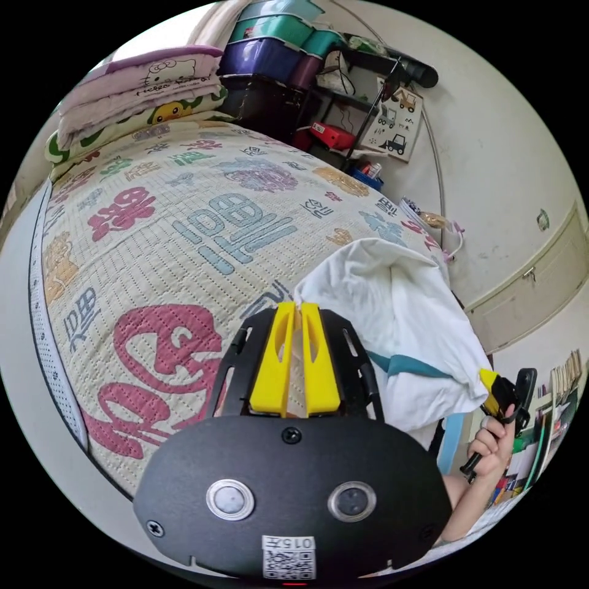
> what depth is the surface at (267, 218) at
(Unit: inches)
13
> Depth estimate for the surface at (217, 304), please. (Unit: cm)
21
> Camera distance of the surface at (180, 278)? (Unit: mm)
209
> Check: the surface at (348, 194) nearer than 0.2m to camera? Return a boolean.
False
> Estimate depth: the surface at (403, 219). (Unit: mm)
605
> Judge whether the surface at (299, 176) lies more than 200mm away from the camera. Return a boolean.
True
